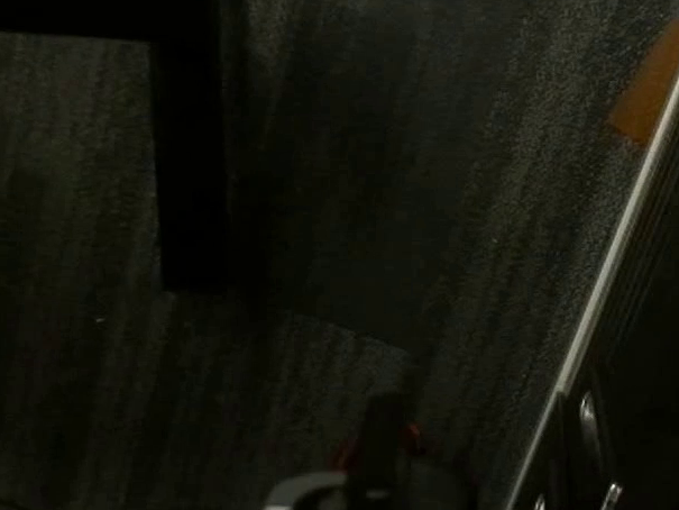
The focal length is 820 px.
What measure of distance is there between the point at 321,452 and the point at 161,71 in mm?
472

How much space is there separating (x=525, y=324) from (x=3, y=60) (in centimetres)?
64.0

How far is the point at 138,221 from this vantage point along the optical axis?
99.2 cm

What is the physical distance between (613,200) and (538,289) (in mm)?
130

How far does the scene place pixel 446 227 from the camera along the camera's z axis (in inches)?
35.99

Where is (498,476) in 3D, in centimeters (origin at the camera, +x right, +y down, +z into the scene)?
(19.4, 27.2, 97.7)

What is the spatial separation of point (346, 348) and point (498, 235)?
22.6cm

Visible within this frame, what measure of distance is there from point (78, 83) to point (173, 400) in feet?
1.239

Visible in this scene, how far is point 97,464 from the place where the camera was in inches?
42.83

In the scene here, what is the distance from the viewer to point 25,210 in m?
1.021

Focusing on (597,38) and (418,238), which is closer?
(597,38)

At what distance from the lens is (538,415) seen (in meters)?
0.946

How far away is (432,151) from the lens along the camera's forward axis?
2.942ft

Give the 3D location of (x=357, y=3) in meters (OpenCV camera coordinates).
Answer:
(0.022, -0.259, 0.879)

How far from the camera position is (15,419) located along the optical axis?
1.095 meters

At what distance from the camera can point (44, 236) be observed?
102.3 centimetres

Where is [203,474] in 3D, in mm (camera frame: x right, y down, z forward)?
(-167, 276, 1059)

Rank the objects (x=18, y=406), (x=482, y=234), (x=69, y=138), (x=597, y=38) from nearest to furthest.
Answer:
1. (x=597, y=38)
2. (x=482, y=234)
3. (x=69, y=138)
4. (x=18, y=406)

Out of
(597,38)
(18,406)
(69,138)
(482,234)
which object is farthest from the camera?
(18,406)

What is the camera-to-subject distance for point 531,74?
0.855m

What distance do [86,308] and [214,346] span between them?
6.15 inches

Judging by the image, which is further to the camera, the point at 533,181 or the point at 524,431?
the point at 524,431
